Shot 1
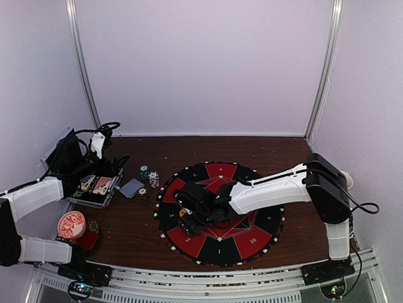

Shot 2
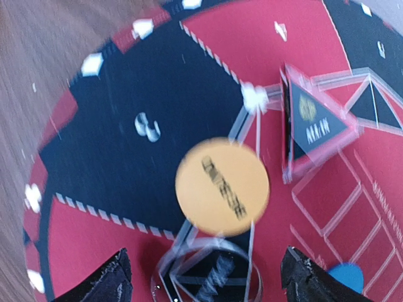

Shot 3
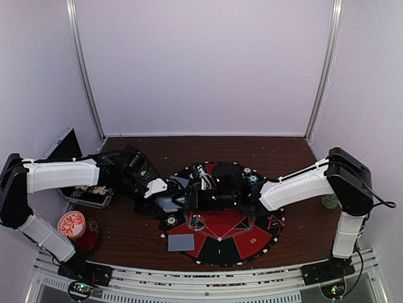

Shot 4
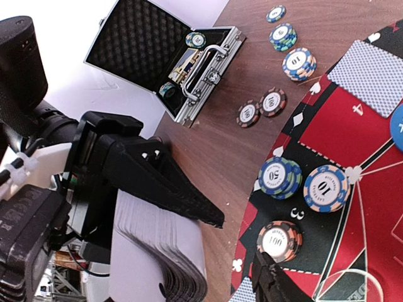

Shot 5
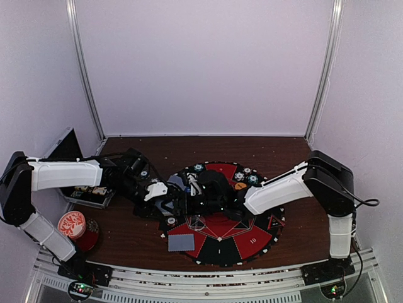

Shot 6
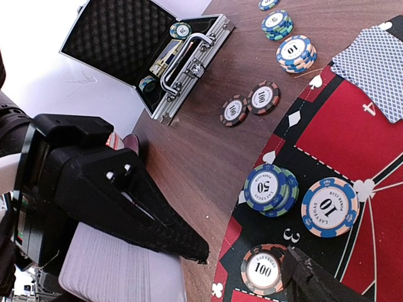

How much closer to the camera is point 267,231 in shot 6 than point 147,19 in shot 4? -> 0.278 m.
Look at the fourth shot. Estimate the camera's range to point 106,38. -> Around 0.417 m.
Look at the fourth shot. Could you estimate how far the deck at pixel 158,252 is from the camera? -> Around 0.081 m.
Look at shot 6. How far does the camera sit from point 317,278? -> Around 0.062 m.
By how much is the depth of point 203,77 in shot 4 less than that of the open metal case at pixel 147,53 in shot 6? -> 0.112 m.
